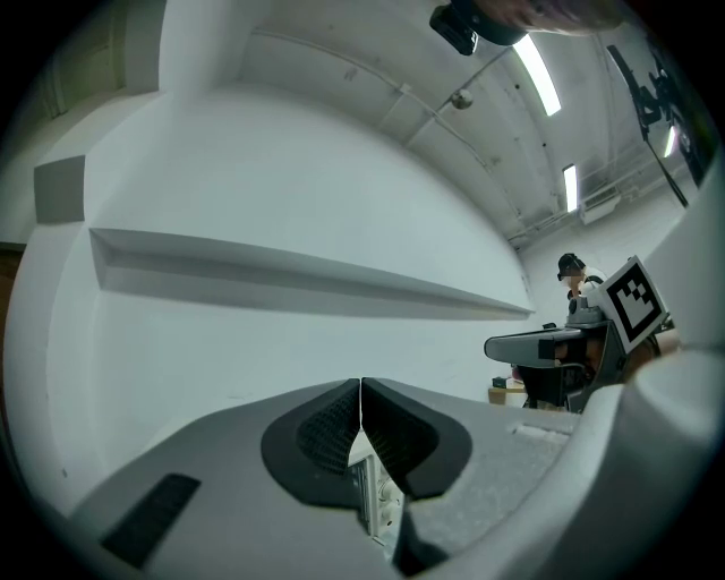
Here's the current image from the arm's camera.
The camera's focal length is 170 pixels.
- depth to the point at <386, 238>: 0.75 metres
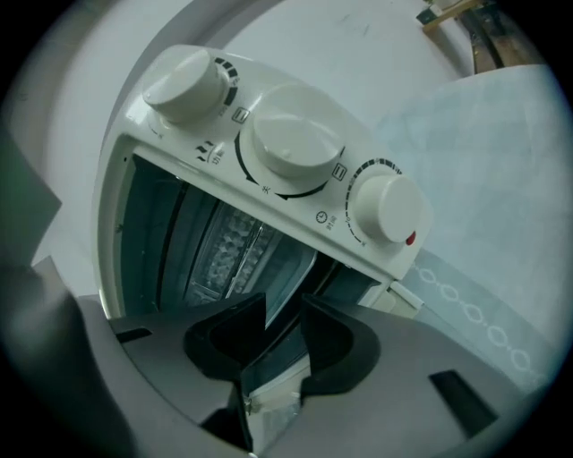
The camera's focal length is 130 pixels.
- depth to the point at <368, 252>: 0.08 metres
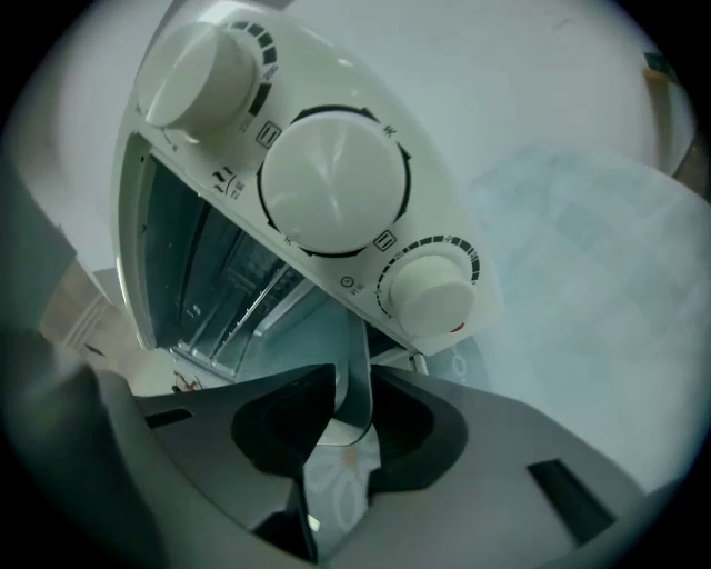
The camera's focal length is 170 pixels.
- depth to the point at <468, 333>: 0.11 metres
